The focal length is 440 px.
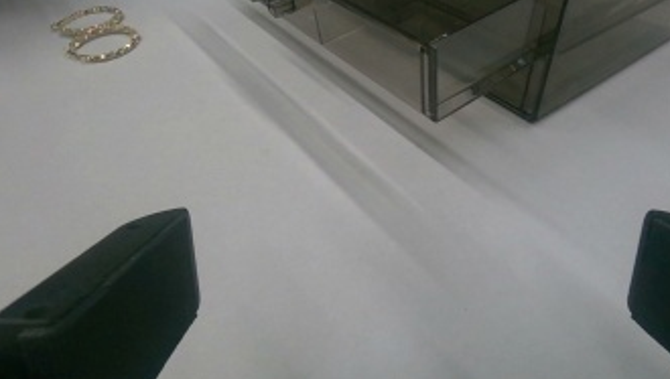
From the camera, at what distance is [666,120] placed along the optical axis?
0.200 m

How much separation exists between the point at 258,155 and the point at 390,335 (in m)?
0.108

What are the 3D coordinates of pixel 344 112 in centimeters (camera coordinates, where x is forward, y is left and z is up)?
(22.7, -0.5, 3.9)

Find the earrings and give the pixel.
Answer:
(96, 33)

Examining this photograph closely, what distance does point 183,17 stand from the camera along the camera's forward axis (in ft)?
1.071

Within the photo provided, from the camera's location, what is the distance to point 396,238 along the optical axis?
6.59 inches

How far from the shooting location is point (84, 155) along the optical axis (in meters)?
0.223

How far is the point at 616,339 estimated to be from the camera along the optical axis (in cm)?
13.0

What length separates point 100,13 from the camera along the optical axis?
344mm

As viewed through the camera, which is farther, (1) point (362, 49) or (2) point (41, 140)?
(2) point (41, 140)

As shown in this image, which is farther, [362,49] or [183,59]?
[183,59]

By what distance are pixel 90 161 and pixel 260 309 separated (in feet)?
0.413

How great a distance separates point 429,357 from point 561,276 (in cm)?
5.6

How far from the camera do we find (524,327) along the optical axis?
0.449ft

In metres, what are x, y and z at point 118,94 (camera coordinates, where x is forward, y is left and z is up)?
(0.260, 0.123, 0.054)

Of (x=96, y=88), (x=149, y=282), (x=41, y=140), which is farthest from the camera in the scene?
(x=96, y=88)

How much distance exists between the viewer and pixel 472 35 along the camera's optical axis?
5.95 inches

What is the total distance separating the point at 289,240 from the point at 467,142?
0.309 ft
